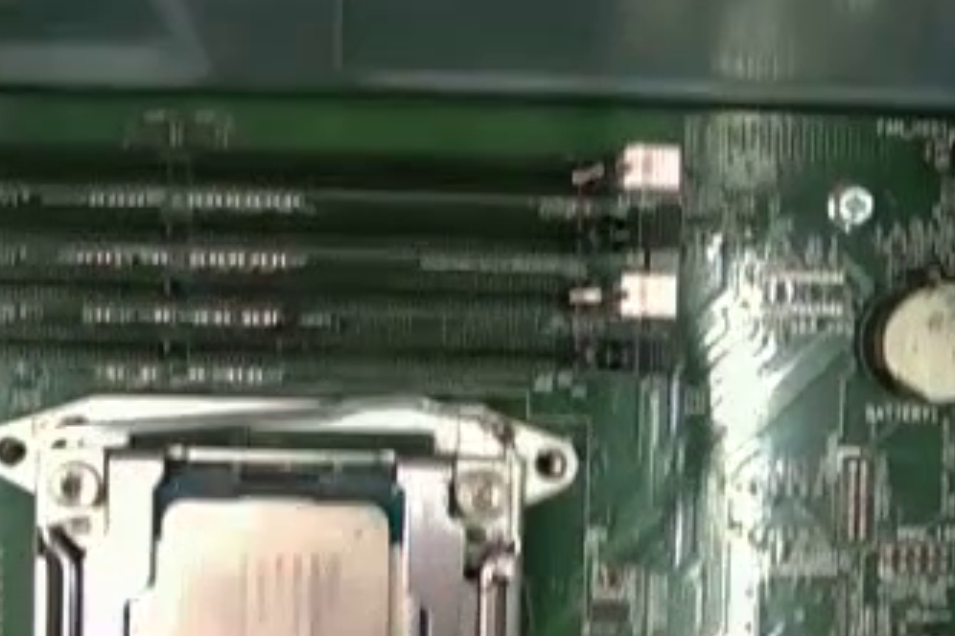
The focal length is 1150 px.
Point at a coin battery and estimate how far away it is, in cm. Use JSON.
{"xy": [936, 341], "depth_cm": 19.5}
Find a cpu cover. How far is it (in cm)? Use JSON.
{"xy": [470, 591], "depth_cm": 19.4}
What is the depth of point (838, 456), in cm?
20.1
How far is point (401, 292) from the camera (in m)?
0.197
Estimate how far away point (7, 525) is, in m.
0.199
